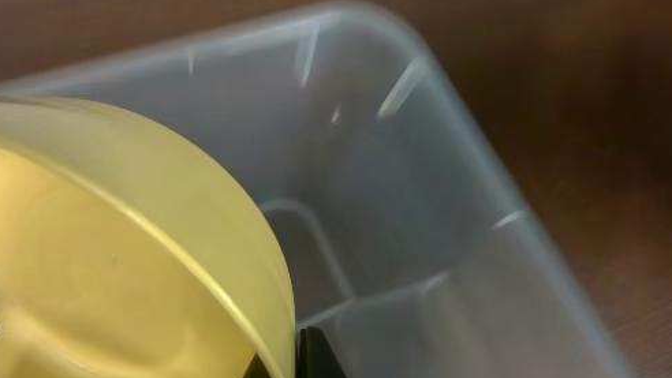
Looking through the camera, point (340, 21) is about 15.3 cm away.
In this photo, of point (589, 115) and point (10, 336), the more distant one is point (589, 115).
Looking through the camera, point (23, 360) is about 11.8 cm away.
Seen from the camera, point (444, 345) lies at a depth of 25.2 cm.
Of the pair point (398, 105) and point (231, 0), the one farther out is point (231, 0).
